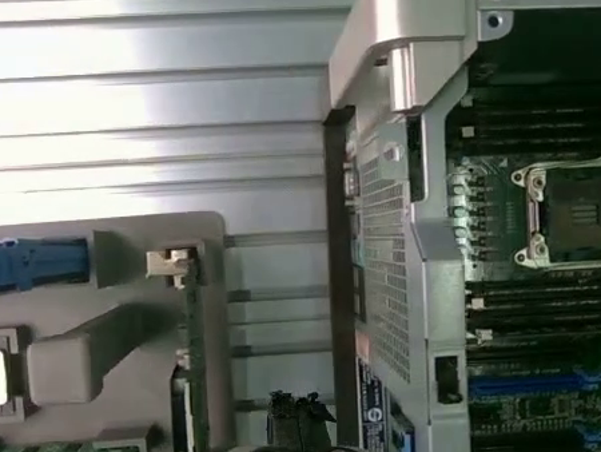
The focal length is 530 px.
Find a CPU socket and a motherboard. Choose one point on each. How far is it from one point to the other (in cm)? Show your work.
CPU socket: at (588, 214), depth ~ 36.4 cm
Motherboard: at (573, 181), depth ~ 36.3 cm
Offset in the image plane ~ 2.6 cm
Depth offset = 36.4 - 36.3 = 0.1 cm
Straight-line distance = sqrt(offset in the image plane**2 + depth offset**2) = sqrt(2.6**2 + 0.1**2) = 2.6 cm
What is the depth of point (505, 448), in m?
0.37
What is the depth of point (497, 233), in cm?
36.4
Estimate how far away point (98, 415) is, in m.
0.37
